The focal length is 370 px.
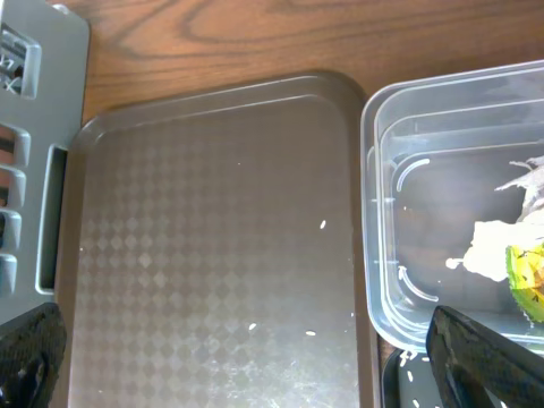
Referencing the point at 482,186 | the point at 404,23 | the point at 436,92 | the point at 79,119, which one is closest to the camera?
the point at 436,92

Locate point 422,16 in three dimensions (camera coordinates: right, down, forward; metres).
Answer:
(0.119, -0.149, 0.301)

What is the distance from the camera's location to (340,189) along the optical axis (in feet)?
0.968

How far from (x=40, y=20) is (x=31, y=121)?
107mm

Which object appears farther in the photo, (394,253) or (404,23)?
(404,23)

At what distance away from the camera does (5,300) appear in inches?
12.03

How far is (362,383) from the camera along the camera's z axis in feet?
0.874

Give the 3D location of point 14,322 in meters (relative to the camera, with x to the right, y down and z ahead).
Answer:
(-0.055, 0.026, 0.074)

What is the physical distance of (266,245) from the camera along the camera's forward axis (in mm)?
306

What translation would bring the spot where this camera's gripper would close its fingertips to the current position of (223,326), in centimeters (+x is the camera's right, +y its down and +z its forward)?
(-3.2, 6.8, 21.1)

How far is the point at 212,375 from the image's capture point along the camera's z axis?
0.301 m

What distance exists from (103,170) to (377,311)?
308 mm

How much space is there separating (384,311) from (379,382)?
0.368 feet

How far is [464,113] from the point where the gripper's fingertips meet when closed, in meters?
0.195

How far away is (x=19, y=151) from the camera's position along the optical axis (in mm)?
329

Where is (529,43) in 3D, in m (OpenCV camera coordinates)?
(0.182, -0.114, 0.275)

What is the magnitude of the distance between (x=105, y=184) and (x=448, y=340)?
353mm

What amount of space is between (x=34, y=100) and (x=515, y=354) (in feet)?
1.345

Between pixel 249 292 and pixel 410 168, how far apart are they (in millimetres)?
158

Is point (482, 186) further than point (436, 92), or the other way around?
point (482, 186)

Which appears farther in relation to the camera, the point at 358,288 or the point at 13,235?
the point at 13,235

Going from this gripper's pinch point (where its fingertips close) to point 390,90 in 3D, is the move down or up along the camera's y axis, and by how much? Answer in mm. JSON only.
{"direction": "up", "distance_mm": 92}

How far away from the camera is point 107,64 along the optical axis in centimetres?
39.7

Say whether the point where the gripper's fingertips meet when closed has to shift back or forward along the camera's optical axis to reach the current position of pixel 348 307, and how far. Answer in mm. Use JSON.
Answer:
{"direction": "forward", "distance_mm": 184}

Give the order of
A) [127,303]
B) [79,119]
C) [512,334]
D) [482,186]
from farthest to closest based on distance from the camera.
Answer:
1. [79,119]
2. [127,303]
3. [482,186]
4. [512,334]

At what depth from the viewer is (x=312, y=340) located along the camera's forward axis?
0.927 ft

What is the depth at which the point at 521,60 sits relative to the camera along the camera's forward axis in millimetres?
274
